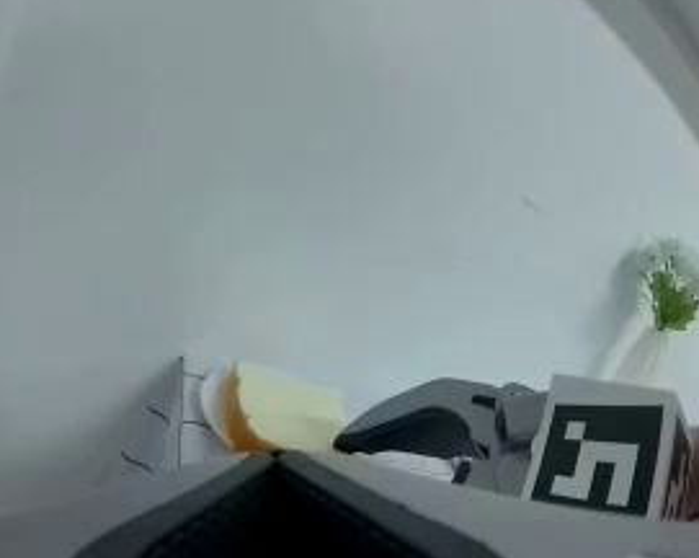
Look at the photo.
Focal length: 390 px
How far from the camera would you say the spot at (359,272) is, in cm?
41.5cm.
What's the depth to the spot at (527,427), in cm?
19.7cm.
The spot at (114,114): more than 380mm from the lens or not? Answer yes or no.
No.
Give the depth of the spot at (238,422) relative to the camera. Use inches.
11.3in.
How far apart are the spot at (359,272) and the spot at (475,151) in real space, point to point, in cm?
19.0cm.
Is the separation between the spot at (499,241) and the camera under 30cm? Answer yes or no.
No.
